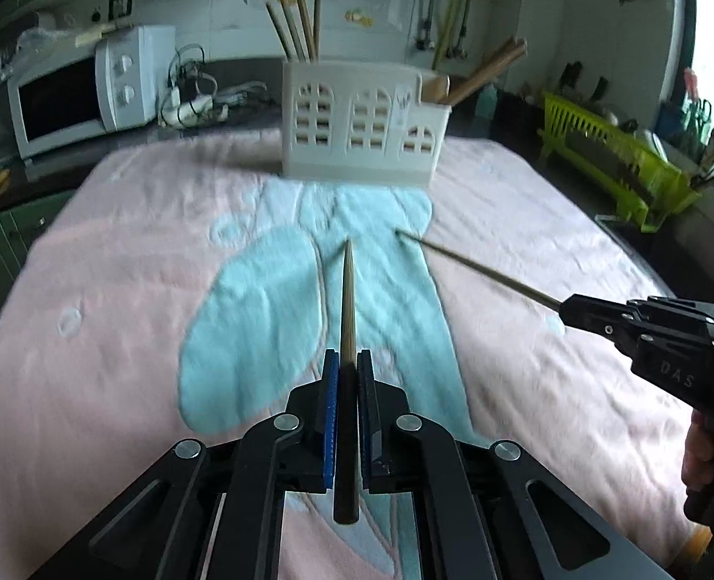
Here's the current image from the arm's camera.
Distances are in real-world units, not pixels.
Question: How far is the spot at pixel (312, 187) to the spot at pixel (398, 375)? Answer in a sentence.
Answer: Going straight from the spot at pixel (312, 187) to the spot at pixel (398, 375) covers 24.6 centimeters.

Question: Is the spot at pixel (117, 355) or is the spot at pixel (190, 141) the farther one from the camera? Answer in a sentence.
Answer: Of the pair the spot at pixel (117, 355) and the spot at pixel (190, 141), the one farther out is the spot at pixel (190, 141).

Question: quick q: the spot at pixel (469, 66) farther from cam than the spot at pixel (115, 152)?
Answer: yes

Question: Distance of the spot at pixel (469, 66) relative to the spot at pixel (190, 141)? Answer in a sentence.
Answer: In the real scene, the spot at pixel (190, 141) and the spot at pixel (469, 66) are separated by 105.6 centimeters, point to point.

